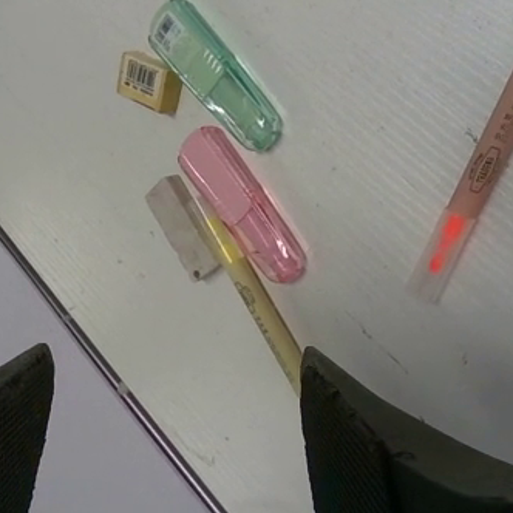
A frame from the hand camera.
If you measured the stationery at (240, 224) with a tape, what would you get along its longest side? Use m. No need to be exact. Digits only.
0.09

depth check: the stationery at (240, 224) vs the worktop at (17, 3), which is farther
worktop

The stationery at (240, 224) less wide than 0.047 m?
yes

What's the spatial distance between the stationery at (240, 224) and the worktop at (17, 3)? Use m. No need to be exact. Digits only.
0.21

